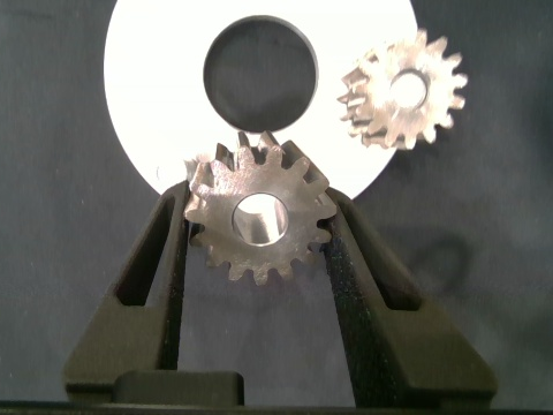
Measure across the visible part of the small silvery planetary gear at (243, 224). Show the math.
Real size ≈ 3.9 cm
Opposite edges: (207, 261), (308, 160)
Apparent size = √((308 − 207)² + (261 − 160)²) = 143 px
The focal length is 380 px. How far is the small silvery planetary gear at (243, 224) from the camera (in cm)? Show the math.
Distance = focal length × real size / apparent size = 380 × 3.9 / 143 = 10.4 cm
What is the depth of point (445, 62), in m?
0.14
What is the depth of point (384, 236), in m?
0.19
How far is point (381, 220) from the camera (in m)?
0.18
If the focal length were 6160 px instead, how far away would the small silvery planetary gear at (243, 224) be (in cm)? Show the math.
Distance = focal length × real size / apparent size = 6160 × 3.9 / 143 = 168.0 cm
